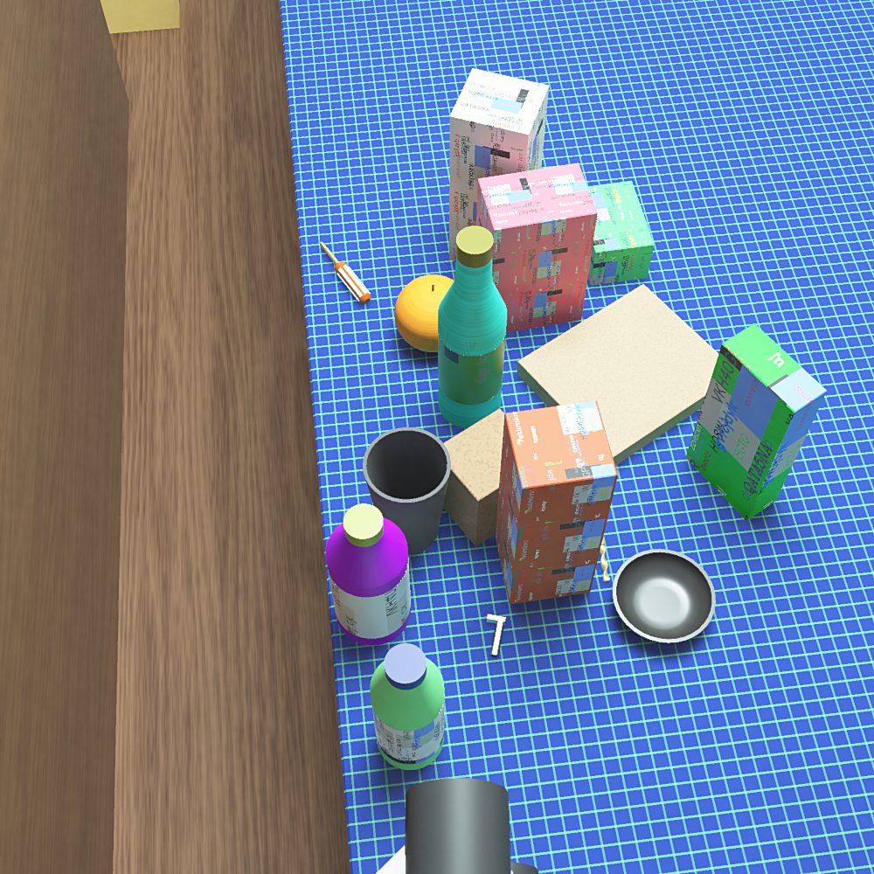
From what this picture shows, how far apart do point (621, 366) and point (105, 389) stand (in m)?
1.06

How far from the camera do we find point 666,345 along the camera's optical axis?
1172 millimetres

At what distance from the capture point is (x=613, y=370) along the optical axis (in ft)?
3.79

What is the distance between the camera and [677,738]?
985 millimetres

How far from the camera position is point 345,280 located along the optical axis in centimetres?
123.4

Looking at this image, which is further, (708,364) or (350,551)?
(708,364)

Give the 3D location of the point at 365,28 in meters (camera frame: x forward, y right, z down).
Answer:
(1.459, -0.086, -0.492)

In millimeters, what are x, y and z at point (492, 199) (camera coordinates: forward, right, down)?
(1095, 50, -215)

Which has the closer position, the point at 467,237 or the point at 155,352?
the point at 467,237

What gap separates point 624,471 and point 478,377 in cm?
16.7

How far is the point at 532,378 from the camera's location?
115.5 cm

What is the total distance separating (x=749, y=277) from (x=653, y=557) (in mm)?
356

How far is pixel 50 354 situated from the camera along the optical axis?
5.287ft

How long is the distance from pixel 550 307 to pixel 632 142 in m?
0.28

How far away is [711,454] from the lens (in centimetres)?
108.4

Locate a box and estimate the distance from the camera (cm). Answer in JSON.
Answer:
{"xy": [539, 242], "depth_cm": 110.4}

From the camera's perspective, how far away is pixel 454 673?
1.02 metres

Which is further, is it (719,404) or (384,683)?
(719,404)
